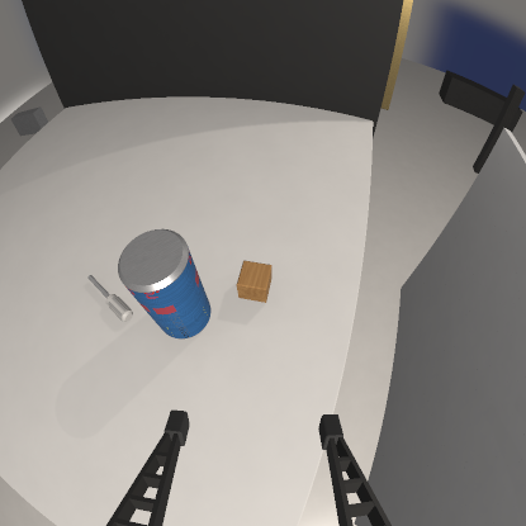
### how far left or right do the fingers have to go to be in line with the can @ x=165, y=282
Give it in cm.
left by 7.3

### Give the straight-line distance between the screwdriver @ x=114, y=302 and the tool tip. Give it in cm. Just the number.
26.9

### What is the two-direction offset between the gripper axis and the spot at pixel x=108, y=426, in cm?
left by 16.8, down by 13.9

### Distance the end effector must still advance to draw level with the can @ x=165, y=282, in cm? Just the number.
11.0

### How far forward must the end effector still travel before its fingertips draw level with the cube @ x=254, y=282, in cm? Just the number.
20.1

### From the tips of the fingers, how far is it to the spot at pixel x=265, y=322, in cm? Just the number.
20.2

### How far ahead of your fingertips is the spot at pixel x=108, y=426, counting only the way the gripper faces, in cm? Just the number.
9.2

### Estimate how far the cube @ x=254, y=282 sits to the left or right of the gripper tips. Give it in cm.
left by 0.4

